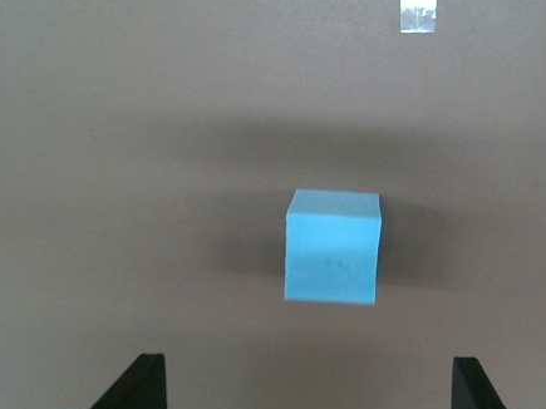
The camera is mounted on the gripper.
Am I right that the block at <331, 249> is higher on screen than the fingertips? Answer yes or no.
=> Yes.
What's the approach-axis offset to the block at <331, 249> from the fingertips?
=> Estimated 0.139 m.
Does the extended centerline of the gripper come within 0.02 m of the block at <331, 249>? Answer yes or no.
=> yes
